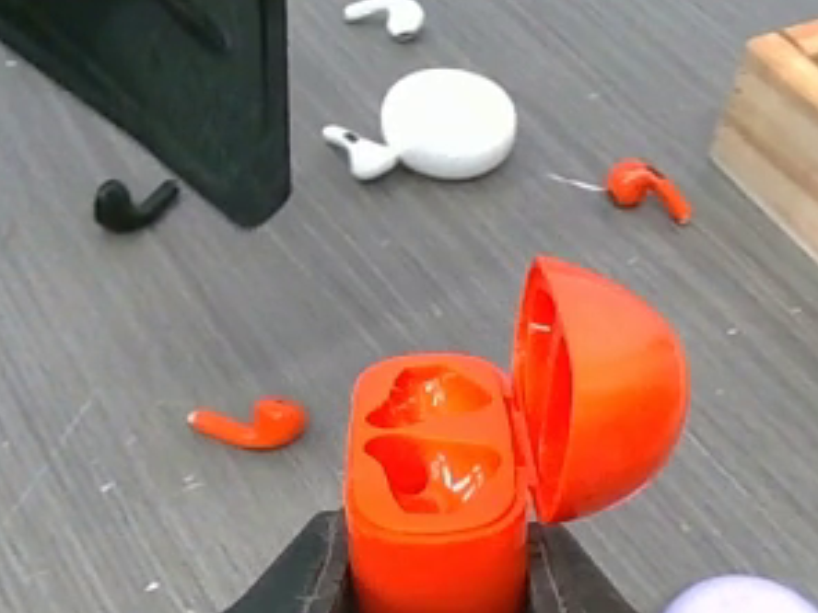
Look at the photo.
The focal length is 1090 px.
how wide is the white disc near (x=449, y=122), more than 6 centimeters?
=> No.
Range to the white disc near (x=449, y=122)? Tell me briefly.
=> Depth: 38.8 centimeters.
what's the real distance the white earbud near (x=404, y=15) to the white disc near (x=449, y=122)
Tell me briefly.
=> roughly 8.0 centimeters
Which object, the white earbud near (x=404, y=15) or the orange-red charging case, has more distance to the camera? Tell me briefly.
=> Looks like the white earbud.
